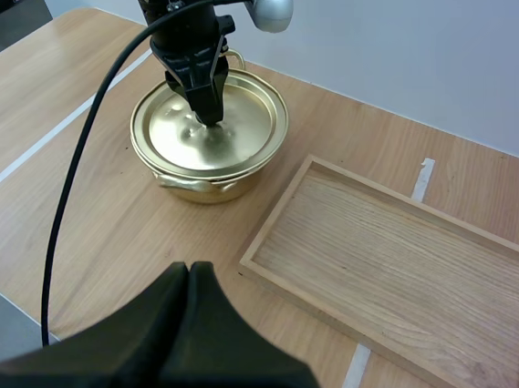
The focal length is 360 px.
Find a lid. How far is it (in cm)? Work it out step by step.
Location: (171, 141)
Edge pixels: (133, 142), (287, 113)
Span in the image = sqrt((287 - 133)**2 + (142 - 113)**2) = 157 px
True span ~ 16.6 cm
Distance from the camera = focal length * true span / span in the image = 360 * 16.6 / 157 = 38.1 cm
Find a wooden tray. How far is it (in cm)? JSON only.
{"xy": [421, 286], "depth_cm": 33.6}
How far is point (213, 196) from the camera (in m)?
0.377
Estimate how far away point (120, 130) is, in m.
0.475
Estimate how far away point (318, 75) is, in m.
0.510
